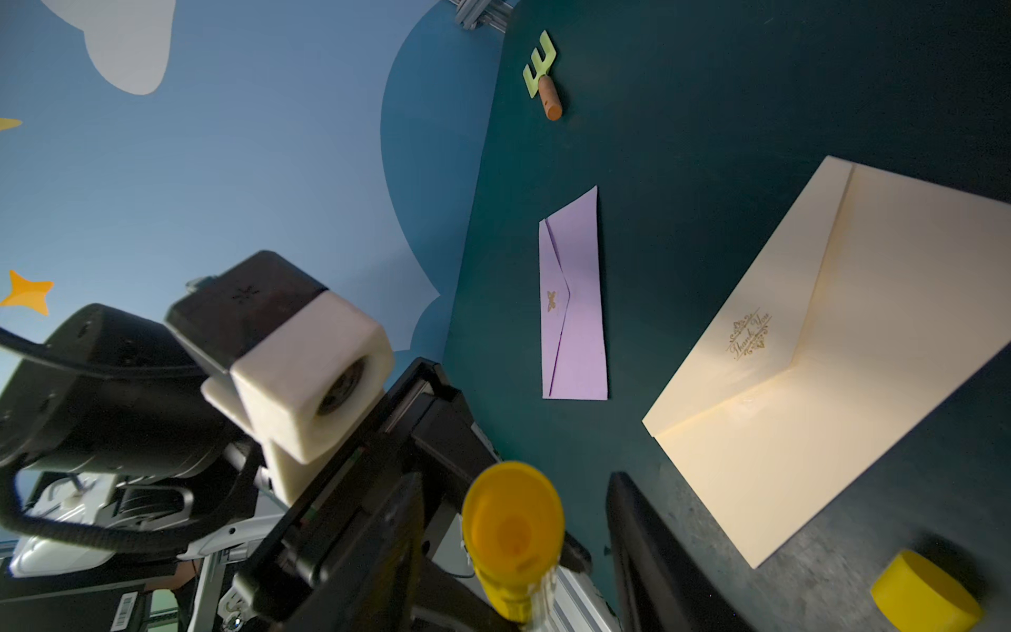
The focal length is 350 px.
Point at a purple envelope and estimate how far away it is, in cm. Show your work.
Location: (574, 306)
Edges: (569, 203), (575, 399)
Size in pixels = √((575 - 569)² + (399 - 203)²) = 196 px
Actual size ≈ 21.9 cm
Depth = focal length · actual size / size in pixels = 350 · 21.9 / 196 = 39.1 cm
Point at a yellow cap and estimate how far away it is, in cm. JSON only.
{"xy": [924, 595], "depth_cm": 15.3}
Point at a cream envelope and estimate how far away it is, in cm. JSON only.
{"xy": [821, 382], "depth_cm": 20.8}
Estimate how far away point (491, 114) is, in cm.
70.0
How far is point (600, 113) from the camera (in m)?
0.42
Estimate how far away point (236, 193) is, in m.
0.57
